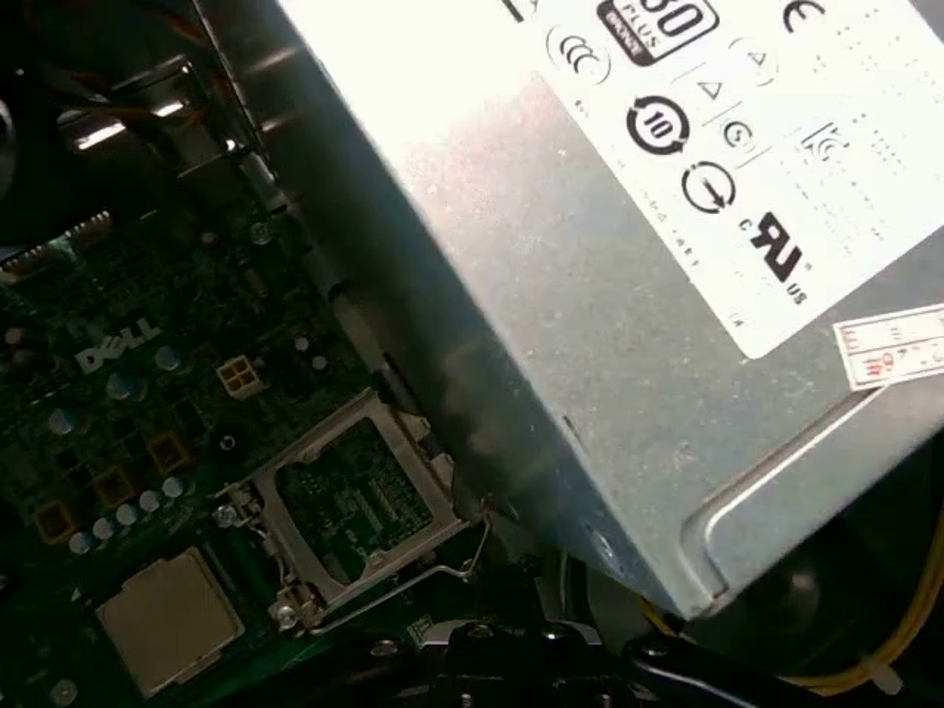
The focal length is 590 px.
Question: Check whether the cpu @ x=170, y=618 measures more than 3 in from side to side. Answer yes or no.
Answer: no

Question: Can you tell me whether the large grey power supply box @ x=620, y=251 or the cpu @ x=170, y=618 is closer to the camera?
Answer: large grey power supply box

